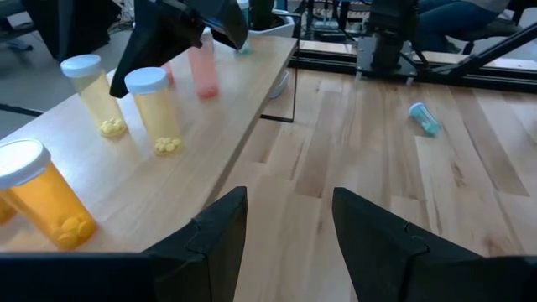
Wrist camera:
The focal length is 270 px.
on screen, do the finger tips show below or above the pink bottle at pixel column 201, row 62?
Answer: Below.
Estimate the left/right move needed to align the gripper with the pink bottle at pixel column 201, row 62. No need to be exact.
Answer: Left 7 cm.
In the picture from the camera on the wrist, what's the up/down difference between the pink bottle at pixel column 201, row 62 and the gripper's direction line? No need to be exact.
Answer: Up 5 cm.
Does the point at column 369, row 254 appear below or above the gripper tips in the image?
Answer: Below.
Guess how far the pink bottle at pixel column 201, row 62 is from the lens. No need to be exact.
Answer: Around 25 cm.
